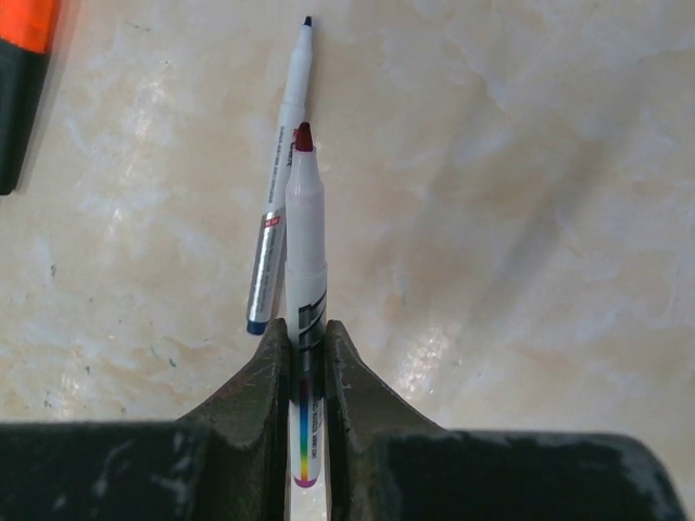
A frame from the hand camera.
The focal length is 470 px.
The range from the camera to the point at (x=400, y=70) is 17.9 centimetres.
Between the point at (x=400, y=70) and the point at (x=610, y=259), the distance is 10.7 centimetres.
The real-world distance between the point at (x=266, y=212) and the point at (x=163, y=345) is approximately 9.1 centimetres.
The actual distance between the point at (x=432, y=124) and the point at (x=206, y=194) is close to 10.2 centimetres.
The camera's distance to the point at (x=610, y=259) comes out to 18.1 centimetres.
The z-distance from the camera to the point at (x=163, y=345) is 23.2 centimetres.
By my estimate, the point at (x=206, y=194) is 20.8 centimetres from the camera.
